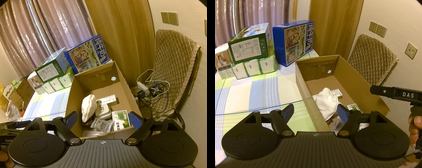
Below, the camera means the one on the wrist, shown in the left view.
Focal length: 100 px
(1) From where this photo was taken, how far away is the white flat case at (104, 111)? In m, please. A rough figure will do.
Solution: 0.36 m.
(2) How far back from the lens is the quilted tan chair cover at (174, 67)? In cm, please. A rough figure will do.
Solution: 51 cm.
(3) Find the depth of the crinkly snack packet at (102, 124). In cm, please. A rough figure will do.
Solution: 31 cm.
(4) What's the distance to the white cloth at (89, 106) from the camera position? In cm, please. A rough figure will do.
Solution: 33 cm.
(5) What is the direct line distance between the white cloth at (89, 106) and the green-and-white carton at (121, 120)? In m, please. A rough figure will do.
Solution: 0.12 m.
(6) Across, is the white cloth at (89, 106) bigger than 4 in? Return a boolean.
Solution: False
